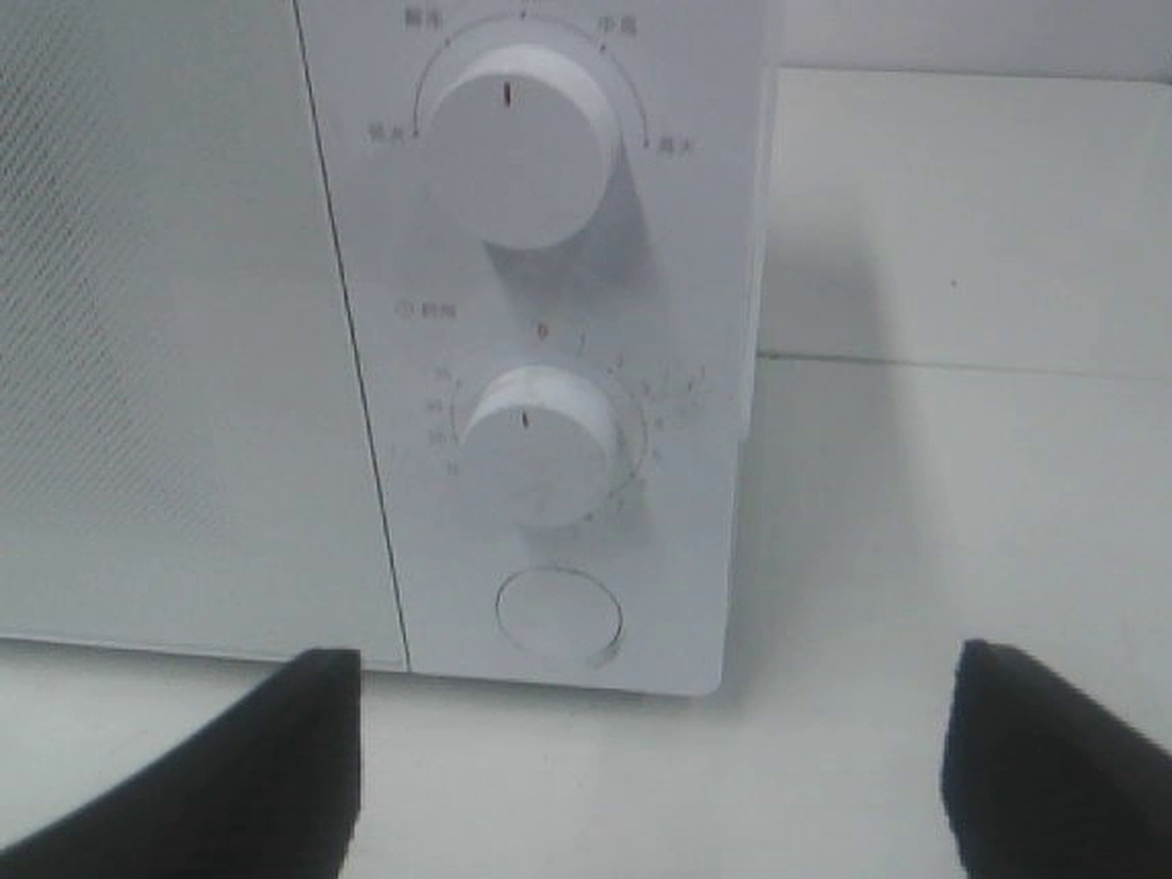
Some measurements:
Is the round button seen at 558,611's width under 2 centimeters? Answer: No.
